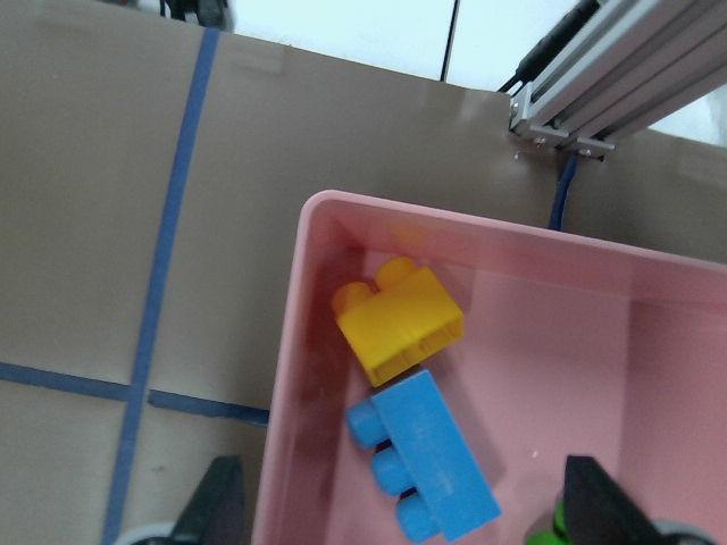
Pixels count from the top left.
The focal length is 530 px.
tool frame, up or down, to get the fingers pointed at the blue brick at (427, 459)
Down
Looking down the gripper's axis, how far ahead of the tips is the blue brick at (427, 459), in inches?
Approx. 5.4in
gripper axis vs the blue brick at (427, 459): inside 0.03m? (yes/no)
No
